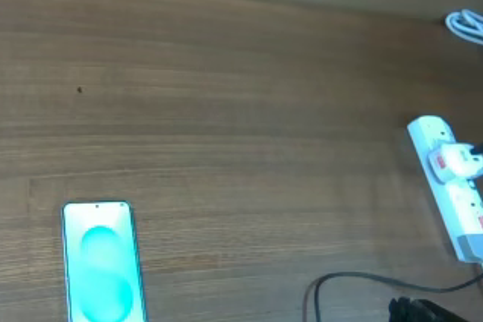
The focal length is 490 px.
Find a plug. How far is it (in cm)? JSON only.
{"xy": [454, 161], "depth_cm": 62.8}
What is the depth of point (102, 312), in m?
0.448
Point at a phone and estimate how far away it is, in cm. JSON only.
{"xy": [104, 280], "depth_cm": 46.1}
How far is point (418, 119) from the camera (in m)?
0.723
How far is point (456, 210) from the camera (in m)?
0.633
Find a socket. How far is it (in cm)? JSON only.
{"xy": [465, 214], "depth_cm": 63.0}
